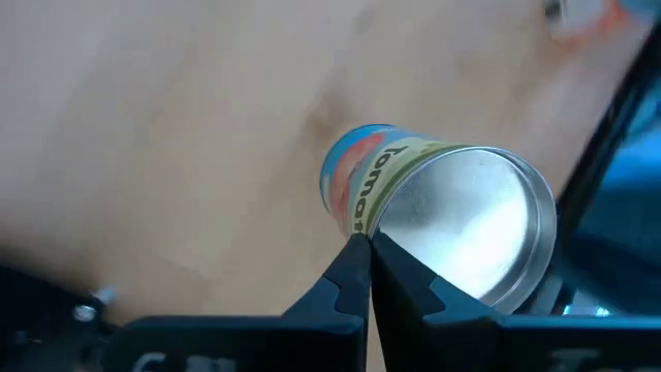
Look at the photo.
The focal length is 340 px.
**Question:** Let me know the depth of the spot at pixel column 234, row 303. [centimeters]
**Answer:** approx. 25.5 cm

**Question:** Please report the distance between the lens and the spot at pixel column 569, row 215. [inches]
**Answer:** approx. 11.9 in

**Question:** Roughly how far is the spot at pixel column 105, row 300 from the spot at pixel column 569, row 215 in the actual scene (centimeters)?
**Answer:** approx. 38.8 cm

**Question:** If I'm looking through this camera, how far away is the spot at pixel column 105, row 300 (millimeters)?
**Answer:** approx. 237 mm

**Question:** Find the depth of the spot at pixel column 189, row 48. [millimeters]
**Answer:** approx. 230 mm

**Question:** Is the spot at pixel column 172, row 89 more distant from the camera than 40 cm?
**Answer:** no

